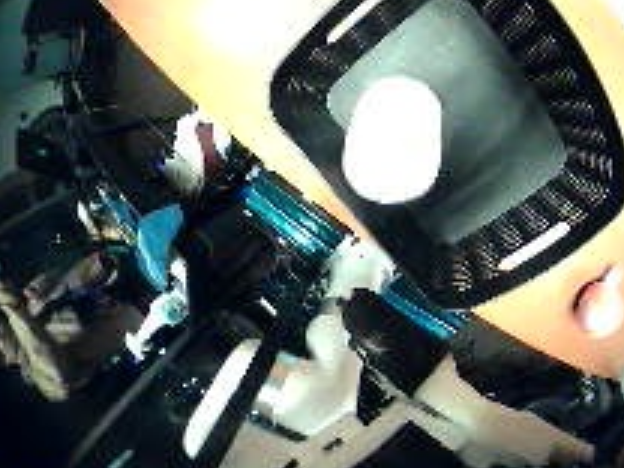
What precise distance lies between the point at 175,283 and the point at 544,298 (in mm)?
950

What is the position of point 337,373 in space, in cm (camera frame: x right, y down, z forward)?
(2.8, 19.7, 29.8)

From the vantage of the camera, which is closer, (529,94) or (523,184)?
(529,94)

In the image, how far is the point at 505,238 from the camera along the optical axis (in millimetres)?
252

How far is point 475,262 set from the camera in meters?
0.277

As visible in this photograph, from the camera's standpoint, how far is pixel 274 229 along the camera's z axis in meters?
0.549

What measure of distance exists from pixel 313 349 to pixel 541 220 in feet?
1.217

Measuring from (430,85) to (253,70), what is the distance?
31.0cm

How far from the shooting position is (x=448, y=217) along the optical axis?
32.3 centimetres

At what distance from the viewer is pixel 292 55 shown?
182 mm

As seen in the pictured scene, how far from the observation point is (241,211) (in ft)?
2.367

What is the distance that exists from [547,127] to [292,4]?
45.6 centimetres

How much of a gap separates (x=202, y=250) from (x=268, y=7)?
61.0 cm

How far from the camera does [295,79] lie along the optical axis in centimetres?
22.3

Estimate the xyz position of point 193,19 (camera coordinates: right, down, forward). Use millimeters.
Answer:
(-298, -447, 328)

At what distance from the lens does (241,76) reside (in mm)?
352

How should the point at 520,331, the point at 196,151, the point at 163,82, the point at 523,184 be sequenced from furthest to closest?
the point at 163,82, the point at 196,151, the point at 520,331, the point at 523,184

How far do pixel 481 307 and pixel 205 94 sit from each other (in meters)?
0.739

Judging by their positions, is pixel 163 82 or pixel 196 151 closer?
pixel 196 151

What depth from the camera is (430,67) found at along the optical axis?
221mm

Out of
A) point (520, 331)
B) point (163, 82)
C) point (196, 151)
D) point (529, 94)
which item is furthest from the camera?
point (163, 82)

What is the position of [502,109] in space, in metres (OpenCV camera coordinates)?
(0.262, -0.161, 0.206)

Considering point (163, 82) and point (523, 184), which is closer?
point (523, 184)
